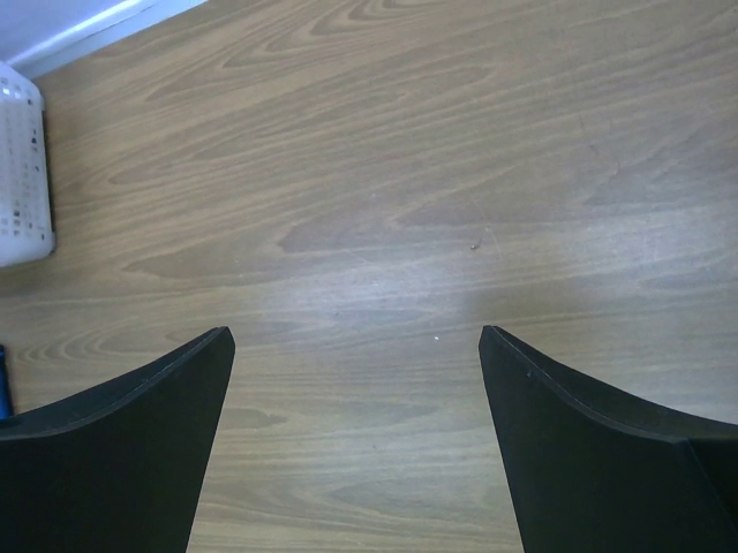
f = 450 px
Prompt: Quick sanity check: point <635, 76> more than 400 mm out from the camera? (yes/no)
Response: No

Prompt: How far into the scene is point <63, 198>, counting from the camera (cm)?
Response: 49.3 cm

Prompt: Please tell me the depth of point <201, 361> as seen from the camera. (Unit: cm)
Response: 12.5 cm

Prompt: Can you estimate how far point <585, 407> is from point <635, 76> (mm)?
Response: 288 mm

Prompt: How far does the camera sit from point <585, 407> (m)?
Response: 0.082 m

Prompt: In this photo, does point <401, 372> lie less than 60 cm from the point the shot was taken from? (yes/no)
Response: Yes

